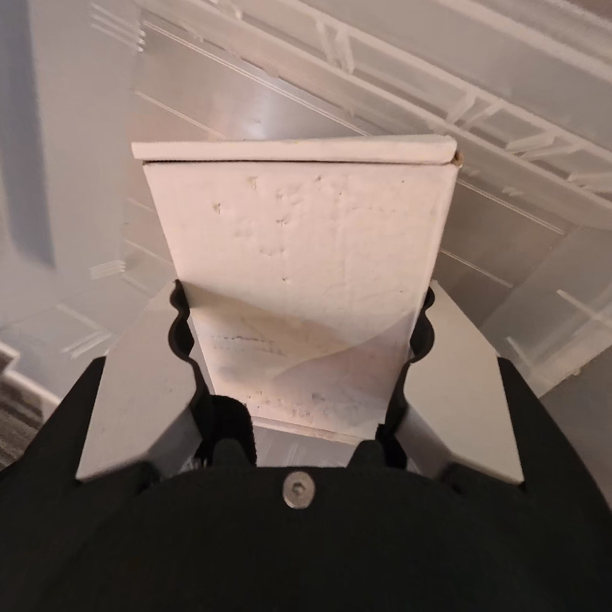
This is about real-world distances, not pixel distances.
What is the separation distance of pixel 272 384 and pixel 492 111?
0.136 meters

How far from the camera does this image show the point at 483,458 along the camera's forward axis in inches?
2.31

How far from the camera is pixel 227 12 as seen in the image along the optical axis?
97 millimetres

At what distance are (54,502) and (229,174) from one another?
94 millimetres

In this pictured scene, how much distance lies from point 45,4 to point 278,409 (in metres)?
0.280

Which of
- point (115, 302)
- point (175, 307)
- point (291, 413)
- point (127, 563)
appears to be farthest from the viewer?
point (115, 302)

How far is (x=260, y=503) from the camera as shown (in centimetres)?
4.8

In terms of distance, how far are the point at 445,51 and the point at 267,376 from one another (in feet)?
0.442

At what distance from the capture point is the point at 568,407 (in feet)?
0.605

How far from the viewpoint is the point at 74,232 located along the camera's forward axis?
229mm

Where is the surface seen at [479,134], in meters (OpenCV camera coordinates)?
(0.061, -0.060, 0.095)

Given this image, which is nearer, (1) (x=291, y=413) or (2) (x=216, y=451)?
(2) (x=216, y=451)

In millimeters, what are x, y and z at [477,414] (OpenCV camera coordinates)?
(42, 27, 67)

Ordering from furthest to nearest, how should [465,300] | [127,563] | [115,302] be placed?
[115,302] > [465,300] > [127,563]

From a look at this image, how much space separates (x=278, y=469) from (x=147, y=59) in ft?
0.743

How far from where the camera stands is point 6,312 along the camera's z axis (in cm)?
30.3

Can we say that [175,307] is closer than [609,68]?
No

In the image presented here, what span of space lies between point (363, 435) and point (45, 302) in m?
0.340

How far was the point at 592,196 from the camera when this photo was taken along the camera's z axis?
98 mm

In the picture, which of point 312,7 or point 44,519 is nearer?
point 44,519

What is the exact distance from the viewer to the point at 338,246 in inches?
3.86

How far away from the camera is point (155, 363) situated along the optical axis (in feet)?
0.261

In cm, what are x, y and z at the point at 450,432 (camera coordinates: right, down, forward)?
(3.3, 2.9, 6.3)
